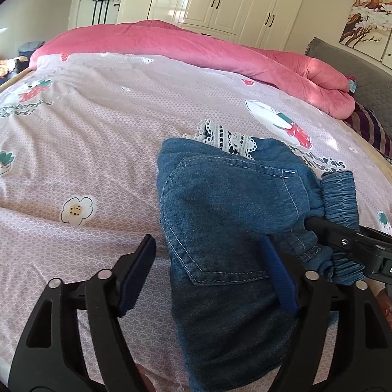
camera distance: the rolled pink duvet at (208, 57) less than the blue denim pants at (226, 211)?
nope
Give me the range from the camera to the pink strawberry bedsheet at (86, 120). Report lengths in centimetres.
The pink strawberry bedsheet at (86, 120) sits about 20.4 centimetres away.
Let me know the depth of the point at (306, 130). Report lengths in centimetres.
That's 34.5 centimetres.
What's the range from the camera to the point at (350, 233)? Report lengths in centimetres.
Its depth is about 9.4 centimetres.
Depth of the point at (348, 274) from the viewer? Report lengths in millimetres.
96 millimetres, roughly.
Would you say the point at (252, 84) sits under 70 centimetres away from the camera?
yep
